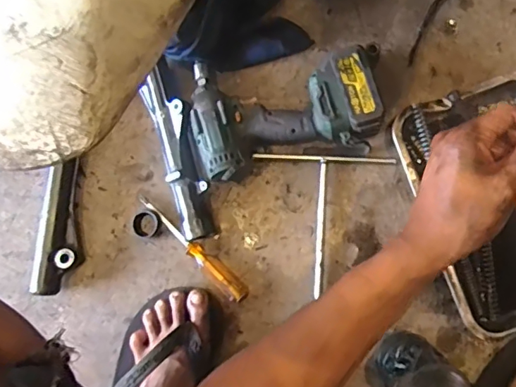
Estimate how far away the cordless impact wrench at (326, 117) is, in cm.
64.7
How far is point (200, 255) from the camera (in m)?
0.63
